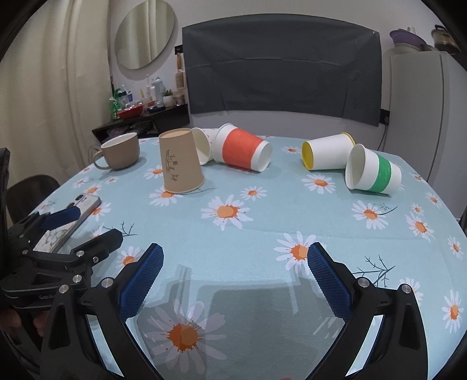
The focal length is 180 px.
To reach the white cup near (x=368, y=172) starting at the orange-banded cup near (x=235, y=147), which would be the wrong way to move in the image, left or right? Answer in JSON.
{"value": "left"}

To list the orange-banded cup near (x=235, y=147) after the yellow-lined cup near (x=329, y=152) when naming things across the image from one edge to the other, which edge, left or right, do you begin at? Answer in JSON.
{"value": "right"}

